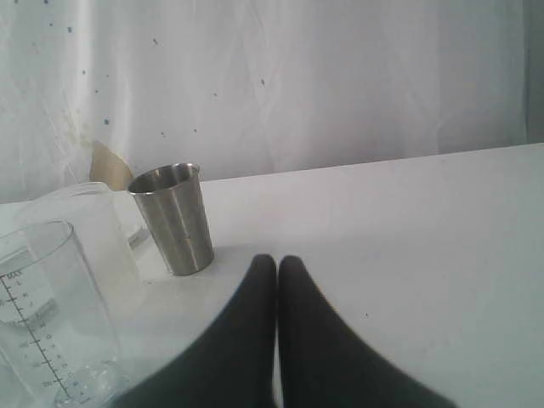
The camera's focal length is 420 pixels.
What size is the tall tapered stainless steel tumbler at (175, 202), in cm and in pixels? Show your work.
True size ≈ 13.8 cm
Endpoints: (158, 168), (206, 265)
Size in pixels = √((206 − 158)² + (265 − 168)²) = 108 px
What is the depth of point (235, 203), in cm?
70.9
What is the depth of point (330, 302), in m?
0.423
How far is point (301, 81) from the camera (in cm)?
75.5
